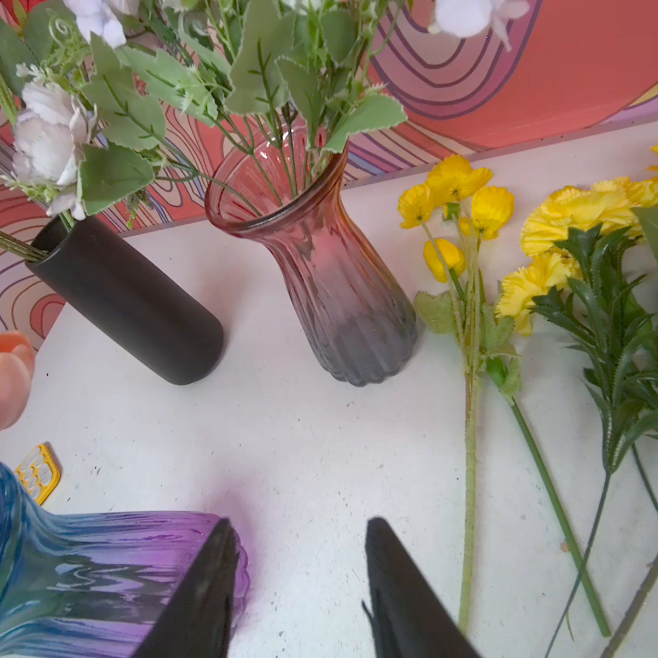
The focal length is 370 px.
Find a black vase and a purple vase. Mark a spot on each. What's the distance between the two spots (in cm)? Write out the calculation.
Black vase: pixel (95, 270), depth ≈ 35.4 cm
Purple vase: pixel (351, 302), depth ≈ 29.2 cm
Difference in the image plane ≈ 23.9 cm
Depth difference = 35.4 − 29.2 = 6.2 cm
Distance = √(difference in the image plane² + depth difference²) = √(23.9² + 6.2²) = 24.7 cm
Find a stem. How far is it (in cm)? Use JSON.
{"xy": [519, 417], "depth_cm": 29.3}
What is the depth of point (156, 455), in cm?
44.4
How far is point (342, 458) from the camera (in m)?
0.344
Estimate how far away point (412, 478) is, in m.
0.310
